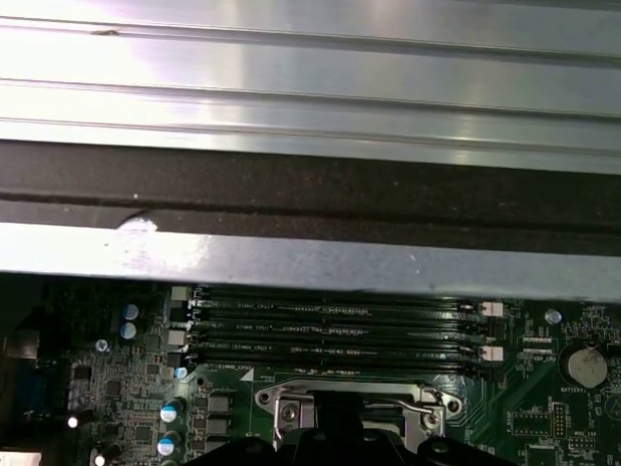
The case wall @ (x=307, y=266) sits 0.06 metres from the camera.
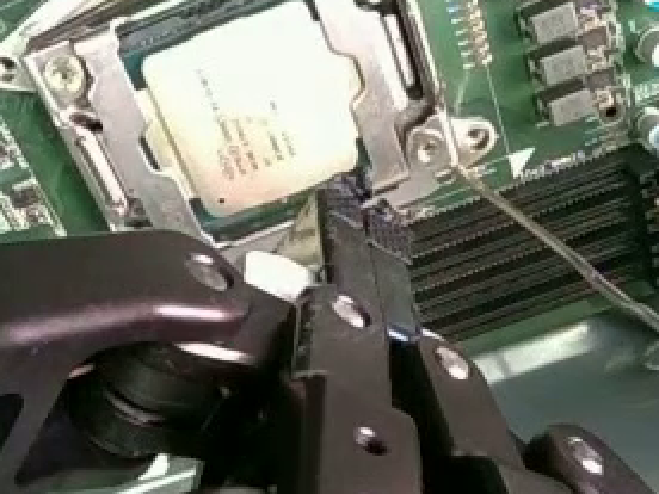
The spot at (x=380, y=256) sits 0.15 metres from the camera.
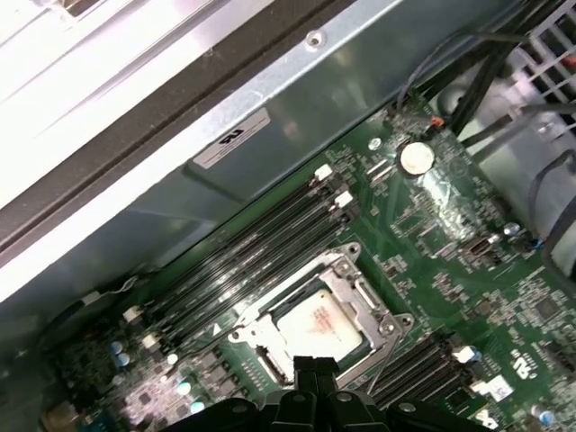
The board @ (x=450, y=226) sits 0.23 metres from the camera.
